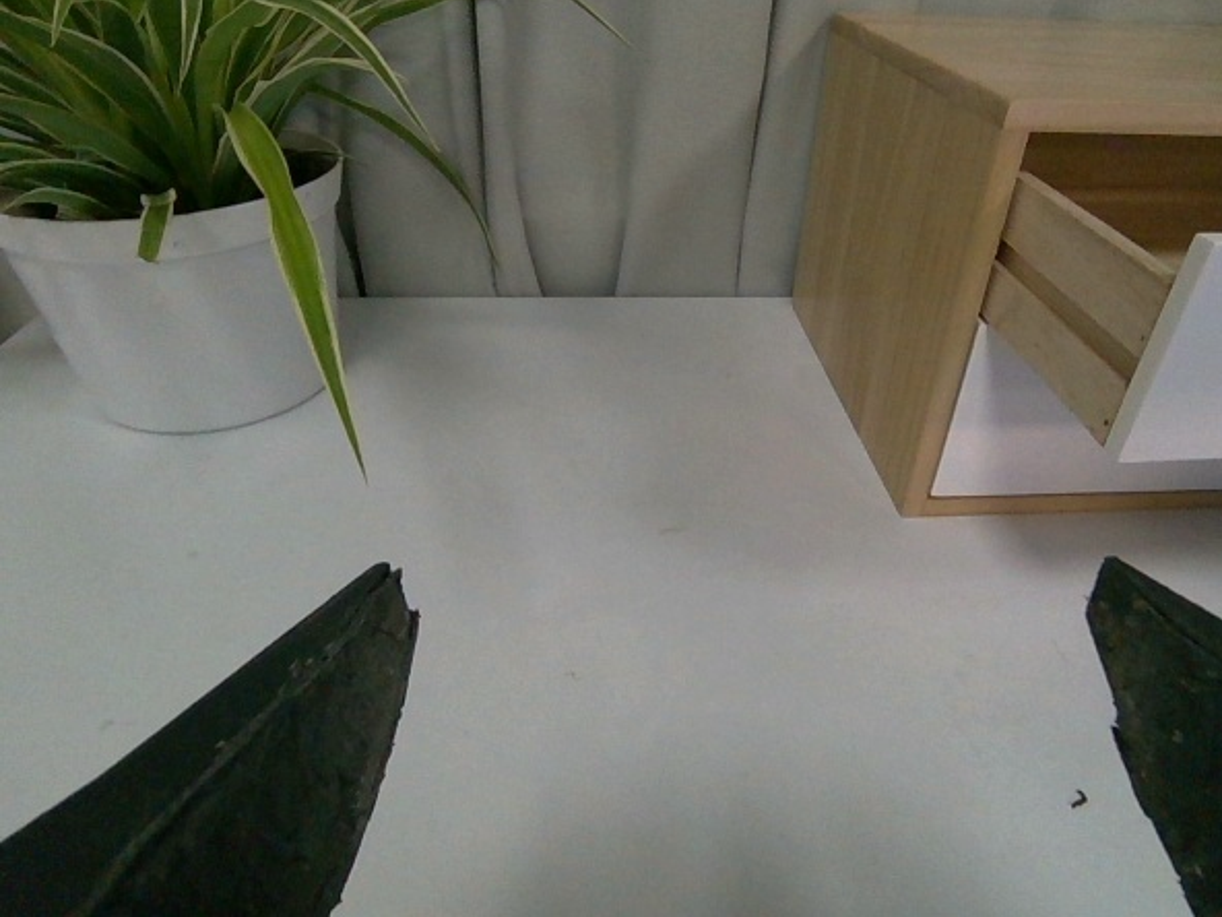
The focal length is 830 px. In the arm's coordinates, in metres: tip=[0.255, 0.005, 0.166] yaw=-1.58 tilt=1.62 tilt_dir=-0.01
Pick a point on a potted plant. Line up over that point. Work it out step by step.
Potted plant: pixel (176, 321)
Spot straight below the gripper: below the picture
Offset right in the picture ≈ -0.259 m
Offset up in the picture ≈ 0.322 m
Picture right, in the arm's axes = (cos(yaw), sin(yaw)) = (cos(-1.58), sin(-1.58)) = (-0.009, -1.000)
Picture up, in the arm's axes = (-sin(yaw), cos(yaw)) = (1.000, -0.009)
Move = offset right * picture right + offset up * picture up = -0.259 * (-0.009, -1.000) + 0.322 * (1.000, -0.009) = (0.324, 0.256) m
New position = tip + move = (0.255, 0.005) + (0.324, 0.256) = (0.579, 0.261) m
Distance to move = sqrt(0.324^2 + 0.256^2) = 0.413 m
Already lined up (within 0.02 m)? 0.413 >= 0.02, so no
